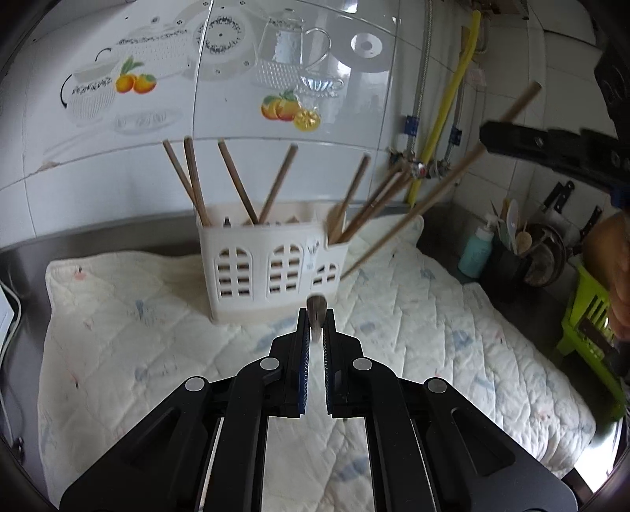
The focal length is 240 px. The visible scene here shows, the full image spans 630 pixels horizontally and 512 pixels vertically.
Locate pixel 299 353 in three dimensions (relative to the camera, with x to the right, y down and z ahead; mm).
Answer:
(-7, 38, 88)

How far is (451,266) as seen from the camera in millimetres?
544

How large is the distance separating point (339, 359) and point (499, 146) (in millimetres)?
143

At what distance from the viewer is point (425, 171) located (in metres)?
0.412

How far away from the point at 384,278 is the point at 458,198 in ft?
1.246

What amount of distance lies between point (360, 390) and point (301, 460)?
17.6cm

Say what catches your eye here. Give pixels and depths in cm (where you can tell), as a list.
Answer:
- green basket [580,297]
- white utensil holder [272,264]: 28.2 cm
- wooden chopstick [316,311]: 12.9 cm
- dark utensil pot [512,264]: 41.6 cm
- teal bottle [477,252]: 48.8 cm
- quilted white mat [453,335]: 33.0 cm

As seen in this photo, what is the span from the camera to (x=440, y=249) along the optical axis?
0.617m

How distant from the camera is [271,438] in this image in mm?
182

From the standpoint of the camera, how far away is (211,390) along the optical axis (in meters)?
0.067

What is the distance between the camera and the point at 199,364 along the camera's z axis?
24.0 cm

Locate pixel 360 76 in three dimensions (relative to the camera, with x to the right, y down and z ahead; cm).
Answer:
(7.6, -31.0, 33.6)

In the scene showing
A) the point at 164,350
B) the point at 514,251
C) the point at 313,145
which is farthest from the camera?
the point at 514,251

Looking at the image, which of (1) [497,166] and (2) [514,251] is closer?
(2) [514,251]

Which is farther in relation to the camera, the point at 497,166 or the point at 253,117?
the point at 497,166

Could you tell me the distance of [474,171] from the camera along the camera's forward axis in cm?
54.1

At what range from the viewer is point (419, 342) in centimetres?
31.6

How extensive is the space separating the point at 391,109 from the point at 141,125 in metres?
0.432
